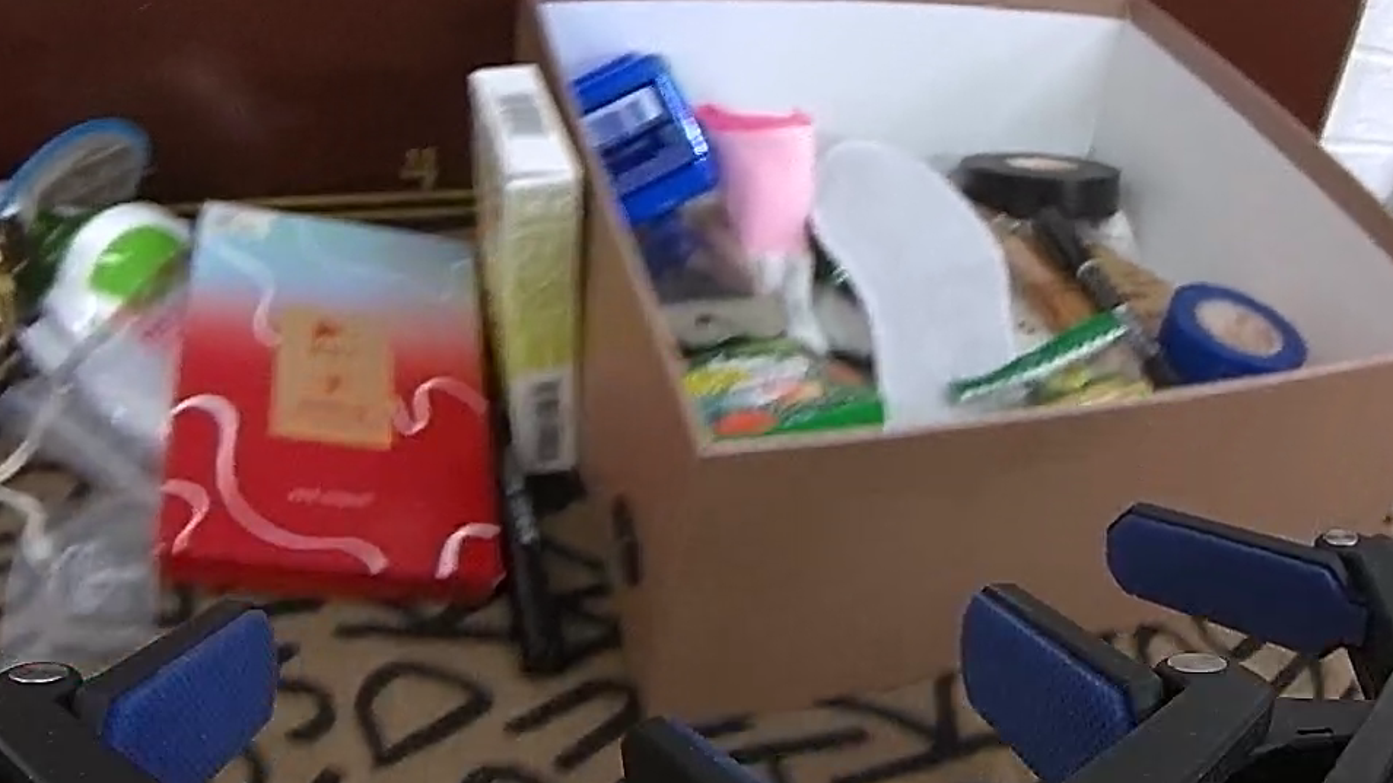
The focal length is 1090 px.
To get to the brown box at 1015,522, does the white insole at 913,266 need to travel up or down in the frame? down
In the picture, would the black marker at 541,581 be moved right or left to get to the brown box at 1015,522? right
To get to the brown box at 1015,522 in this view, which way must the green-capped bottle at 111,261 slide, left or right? right
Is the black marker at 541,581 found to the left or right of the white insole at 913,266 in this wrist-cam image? left
